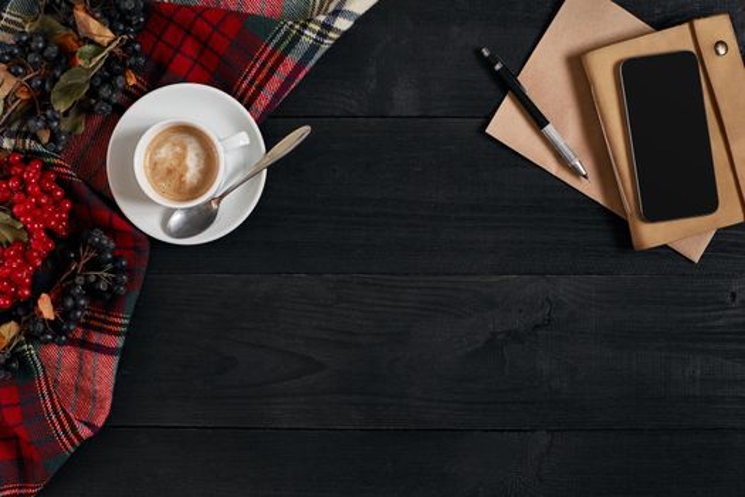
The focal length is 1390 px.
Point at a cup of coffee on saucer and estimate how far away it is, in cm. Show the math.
Position in the image: (182, 162)
Edges: (135, 176), (250, 142)
Size in the image = sqrt((250 - 135)^2 + (176 - 142)^2) = 120 px
Actual size: about 10.3 cm
Depth = focal length * actual size / size in the image = 1390 * 10.3 / 120 = 119.3 cm
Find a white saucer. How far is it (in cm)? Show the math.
Position in the image: (212, 118)
Edges: (112, 192), (254, 122)
Size in the image = sqrt((254 - 112)^2 + (192 - 122)^2) = 158 px
Actual size: about 13.7 cm
Depth = focal length * actual size / size in the image = 1390 * 13.7 / 158 = 120.5 cm
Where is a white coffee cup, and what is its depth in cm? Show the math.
Position in the image: (214, 142)
Edges: (135, 173), (250, 142)
Size in the image = sqrt((250 - 135)^2 + (173 - 142)^2) = 119 px
Actual size: about 10.2 cm
Depth = focal length * actual size / size in the image = 1390 * 10.2 / 119 = 119.1 cm
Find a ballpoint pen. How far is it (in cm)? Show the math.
Position in the image: (535, 114)
Edges: (484, 48), (588, 179)
Size in the image = sqrt((588 - 484)^2 + (179 - 48)^2) = 167 px
Actual size: about 14.7 cm
Depth = focal length * actual size / size in the image = 1390 * 14.7 / 167 = 122.4 cm
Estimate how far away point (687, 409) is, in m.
1.249
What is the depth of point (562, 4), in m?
1.231
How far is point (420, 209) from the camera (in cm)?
124.1
